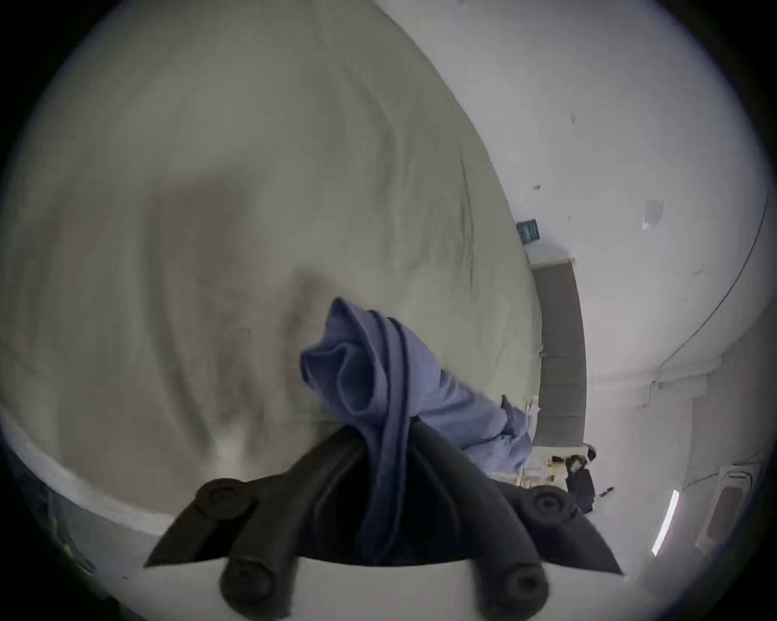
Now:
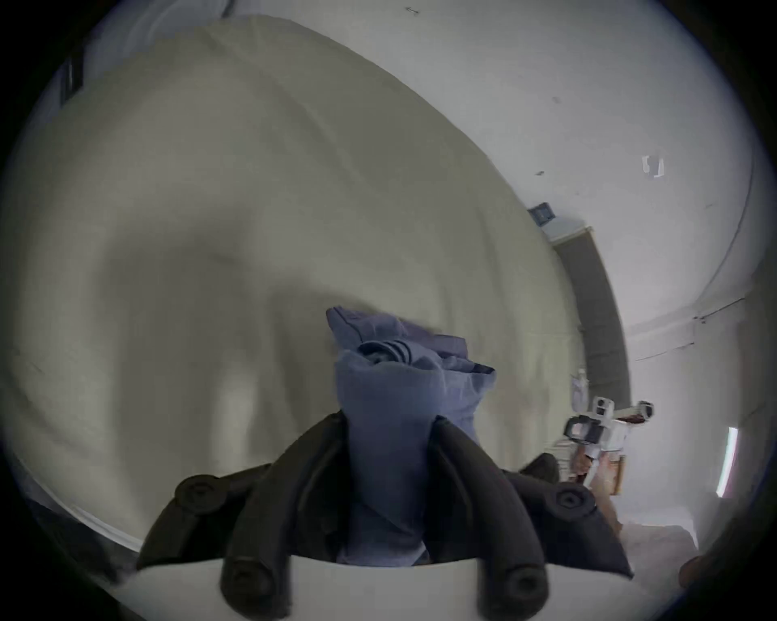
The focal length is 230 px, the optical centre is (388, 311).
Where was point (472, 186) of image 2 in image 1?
[455, 138]
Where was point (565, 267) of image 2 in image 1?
[538, 292]
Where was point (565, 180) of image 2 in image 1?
[560, 203]
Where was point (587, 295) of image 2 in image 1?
[555, 323]
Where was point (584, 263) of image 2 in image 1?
[559, 292]
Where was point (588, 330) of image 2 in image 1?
[549, 358]
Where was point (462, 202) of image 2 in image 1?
[436, 129]
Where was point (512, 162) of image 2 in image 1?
[511, 167]
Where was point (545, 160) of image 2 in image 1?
[545, 175]
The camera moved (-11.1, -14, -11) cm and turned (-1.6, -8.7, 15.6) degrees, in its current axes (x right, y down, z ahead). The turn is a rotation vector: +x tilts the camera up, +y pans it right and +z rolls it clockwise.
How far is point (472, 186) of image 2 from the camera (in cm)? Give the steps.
Match in image 1: (455, 138)
Lens distortion: too large to triangulate
Estimated depth ≈ 51.1 cm
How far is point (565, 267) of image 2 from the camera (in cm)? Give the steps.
Match in image 1: (538, 292)
Lens distortion: too large to triangulate
Estimated depth ≈ 120.7 cm
